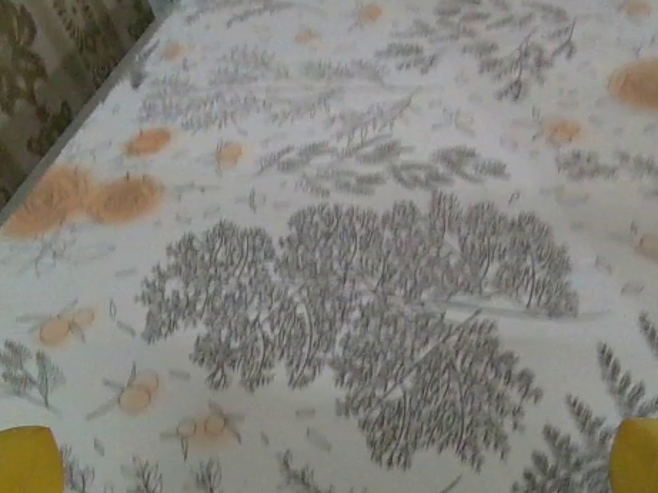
The spot at pixel (545, 103) appears at a camera distance of 9.8 in.
The camera sees the spot at pixel (154, 412) at a depth of 7.0 in.
The spot at pixel (60, 180) has a depth from the camera of 10.3 in.
As for the spot at pixel (109, 20) and the spot at pixel (50, 3), the farther away is the spot at pixel (109, 20).
The photo places the spot at pixel (23, 453) at a depth of 3.3 in.
